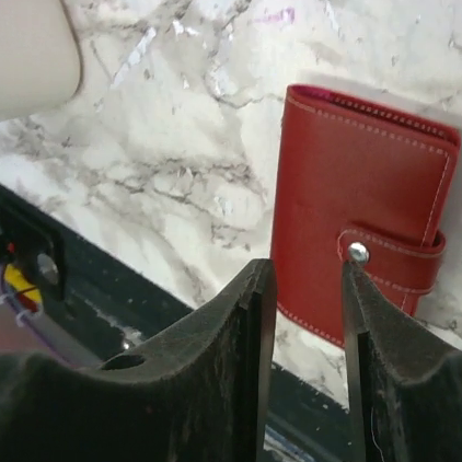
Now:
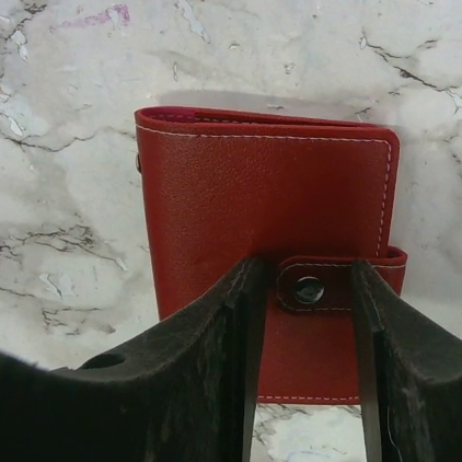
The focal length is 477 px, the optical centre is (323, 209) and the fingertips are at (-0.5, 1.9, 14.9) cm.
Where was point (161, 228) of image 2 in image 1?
[283, 182]
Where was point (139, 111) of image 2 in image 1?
[290, 86]
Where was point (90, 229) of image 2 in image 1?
[249, 167]
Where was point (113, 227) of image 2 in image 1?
[263, 168]
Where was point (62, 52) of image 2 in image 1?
[252, 39]
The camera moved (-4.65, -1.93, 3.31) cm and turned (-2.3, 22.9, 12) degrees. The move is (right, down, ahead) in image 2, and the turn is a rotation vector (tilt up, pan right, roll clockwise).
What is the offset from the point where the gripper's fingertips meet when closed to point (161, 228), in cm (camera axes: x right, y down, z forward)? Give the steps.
In image 1: (283, 182)
Lens distortion: small
Corrected for the turn = (283, 182) rotated by (2.3, -22.9, -12) degrees = (66, 190)
Shift in x = 66 - 161 = -95 px
Pixels from centre = 66 - 323 = -257 px
Depth = (focal length * move right - pixels from centre * move ahead) / shift = (477 * (-4.65) - (-257) * 3.31) / (-95) = (-2218.05 - (-850.67)) / (-95) = -1367.38 / (-95) = 14.4 cm
Right of the camera = (x - centre x) * depth / focal length = (161 - 323) * 14.4 / 477 = -4.9 cm
Down from the camera = (y - centre y) * depth / focal length = (228 - 209) * 14.4 / 477 = 0.6 cm
From the fingertips = (right, down, depth) - fingertips = (-4.9, 0.6, 14.4) - (-0.5, 1.9, 14.9) = (-4.4, -1.3, -0.5) cm
Between the fingers? maybe
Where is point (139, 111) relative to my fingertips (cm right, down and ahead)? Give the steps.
In image 1: (290, 86)
Lens distortion: small
Corrected for the turn = (290, 86) rotated by (2.3, -22.9, -12) degrees = (49, 81)
Shift in x = 49 - 139 = -90 px
Pixels from centre = 49 - 323 = -274 px
Depth = (focal length * move right - pixels from centre * move ahead) / shift = (477 * (-4.65) - (-274) * 3.31) / (-90) = (-2218.05 - (-906.94)) / (-90) = -1311.11 / (-90) = 14.6 cm
Right of the camera = (x - centre x) * depth / focal length = (139 - 323) * 14.6 / 477 = -5.6 cm
Down from the camera = (y - centre y) * depth / focal length = (111 - 209) * 14.6 / 477 = -3.0 cm
From the fingertips = (right, down, depth) - fingertips = (-5.6, -3.0, 14.6) - (-0.5, 1.9, 14.9) = (-5.1, -4.9, -0.3) cm
Between the fingers? no
